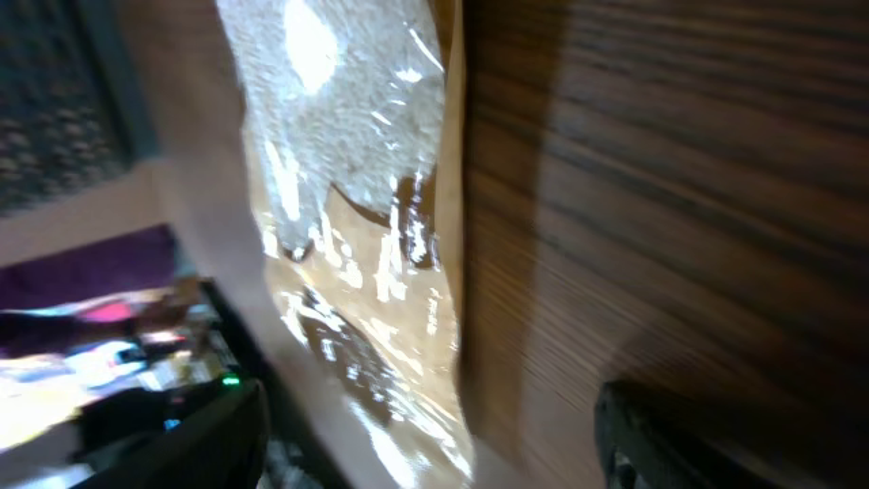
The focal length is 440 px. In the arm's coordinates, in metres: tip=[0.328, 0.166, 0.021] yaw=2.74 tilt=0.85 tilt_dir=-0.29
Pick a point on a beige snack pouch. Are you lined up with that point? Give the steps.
Beige snack pouch: pixel (350, 65)
Spot straight below the gripper: (529, 334)
Gap right in the image ≈ -0.069 m
Gap up in the image ≈ 0.059 m
Image right, in the arm's axes = (cos(yaw), sin(yaw)) = (cos(2.74), sin(2.74)) = (-0.920, 0.391)
Image up, in the arm's axes = (-sin(yaw), cos(yaw)) = (-0.391, -0.920)
Move = gap right * image right + gap up * image up = -0.069 * (-0.920, 0.391) + 0.059 * (-0.391, -0.920) = (0.040, -0.081) m
Target = tip + move = (0.328, 0.166) + (0.040, -0.081) = (0.368, 0.085) m
Length of the move = sqrt(0.040^2 + (-0.081)^2) = 0.090 m
Lined up (within 0.02 m)? 0.090 >= 0.02, so no
